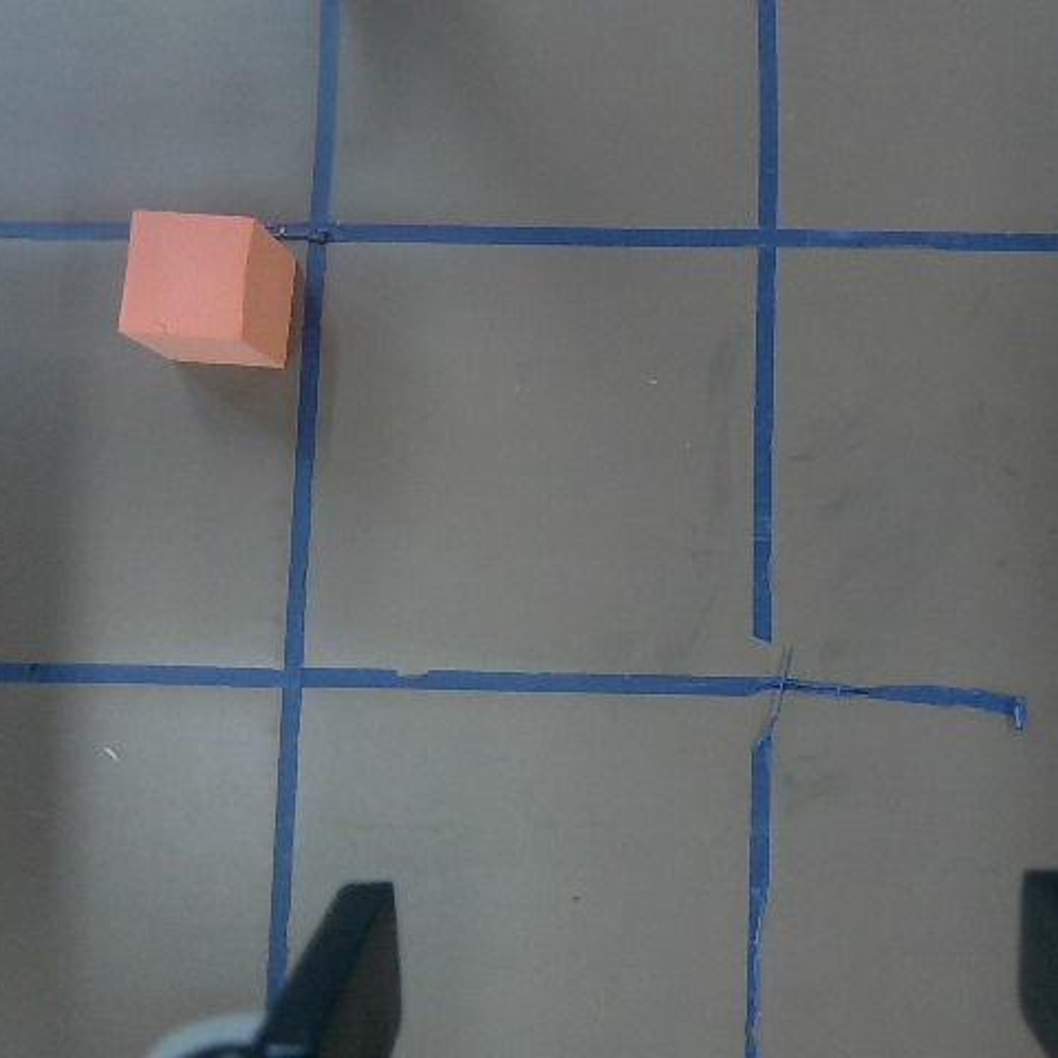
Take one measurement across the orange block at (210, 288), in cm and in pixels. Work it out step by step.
Physical size ≈ 8.0 cm
Edges: (124, 282), (291, 295)
Size in the image = √((291 − 124)² + (295 − 282)²) = 168 px
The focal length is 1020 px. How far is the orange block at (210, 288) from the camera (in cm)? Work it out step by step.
Distance = focal length × physical size / size in the image = 1020 × 8.0 / 168 = 48.6 cm
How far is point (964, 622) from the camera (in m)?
0.532
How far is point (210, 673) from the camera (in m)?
0.535
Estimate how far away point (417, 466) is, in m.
0.543
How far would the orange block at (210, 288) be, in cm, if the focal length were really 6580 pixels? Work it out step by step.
Distance = focal length × physical size / size in the image = 6580 × 8.0 / 168 = 313.3 cm
